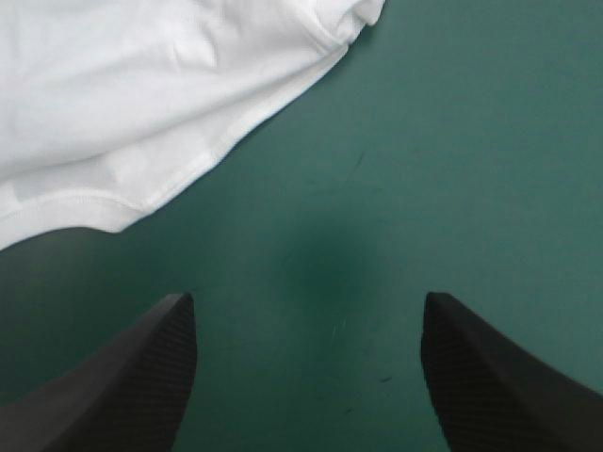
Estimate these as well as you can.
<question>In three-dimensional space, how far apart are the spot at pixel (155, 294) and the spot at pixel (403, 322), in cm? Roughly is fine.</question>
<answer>The distance separating the spot at pixel (155, 294) and the spot at pixel (403, 322) is roughly 17 centimeters.</answer>
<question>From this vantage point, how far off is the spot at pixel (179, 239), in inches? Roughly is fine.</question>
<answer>Along the camera's viewing axis, the spot at pixel (179, 239) is 12 inches out.</answer>
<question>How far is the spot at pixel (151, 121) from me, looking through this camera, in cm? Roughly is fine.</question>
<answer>In this image, the depth of the spot at pixel (151, 121) is roughly 31 centimeters.</answer>
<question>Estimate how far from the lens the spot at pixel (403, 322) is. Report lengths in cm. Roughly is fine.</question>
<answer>The distance from the camera to the spot at pixel (403, 322) is 31 centimeters.</answer>
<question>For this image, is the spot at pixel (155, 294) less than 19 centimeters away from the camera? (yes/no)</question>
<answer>No</answer>
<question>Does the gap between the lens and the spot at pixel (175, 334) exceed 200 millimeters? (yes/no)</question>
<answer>No</answer>
